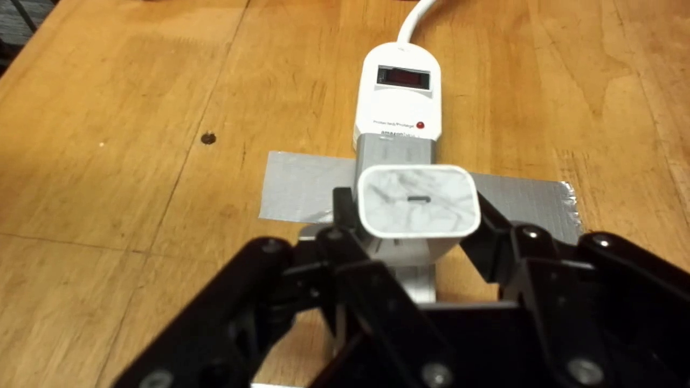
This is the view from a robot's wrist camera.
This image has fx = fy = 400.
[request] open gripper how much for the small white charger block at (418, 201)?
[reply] Around 4.3cm.
